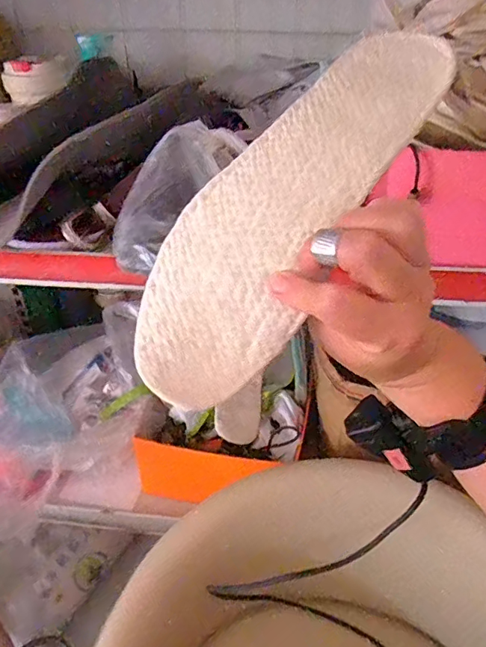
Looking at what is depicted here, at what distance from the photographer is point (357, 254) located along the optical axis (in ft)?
0.701

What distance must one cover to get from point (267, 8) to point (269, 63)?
0.081 meters

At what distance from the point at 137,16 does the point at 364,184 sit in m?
0.534

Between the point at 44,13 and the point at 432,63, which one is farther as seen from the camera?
the point at 44,13

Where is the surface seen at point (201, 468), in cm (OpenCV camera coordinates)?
(-5.4, 19.1, 63.3)

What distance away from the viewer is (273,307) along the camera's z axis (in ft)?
0.837

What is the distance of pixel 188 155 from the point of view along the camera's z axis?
1.527 feet

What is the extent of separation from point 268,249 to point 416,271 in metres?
0.074

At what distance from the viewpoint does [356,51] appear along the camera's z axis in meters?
0.286

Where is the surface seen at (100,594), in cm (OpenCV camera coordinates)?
(-28.2, 53.6, 95.6)

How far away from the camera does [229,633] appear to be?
56.1 centimetres

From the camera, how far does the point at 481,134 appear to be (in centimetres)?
40.1

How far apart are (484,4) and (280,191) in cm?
36.9

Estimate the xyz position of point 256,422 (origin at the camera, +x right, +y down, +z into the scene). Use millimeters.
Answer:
(20, 140, 681)

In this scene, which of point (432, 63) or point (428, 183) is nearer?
point (432, 63)

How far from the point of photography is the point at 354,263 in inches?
8.49

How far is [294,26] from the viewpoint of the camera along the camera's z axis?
614 millimetres

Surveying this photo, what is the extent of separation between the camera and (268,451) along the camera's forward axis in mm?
646

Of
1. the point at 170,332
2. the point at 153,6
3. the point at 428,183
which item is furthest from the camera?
the point at 153,6

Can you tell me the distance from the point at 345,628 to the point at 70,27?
0.841 m

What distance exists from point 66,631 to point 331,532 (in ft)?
2.157

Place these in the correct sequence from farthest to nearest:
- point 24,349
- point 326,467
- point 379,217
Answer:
point 24,349 > point 326,467 > point 379,217

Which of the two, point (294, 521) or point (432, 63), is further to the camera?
point (294, 521)
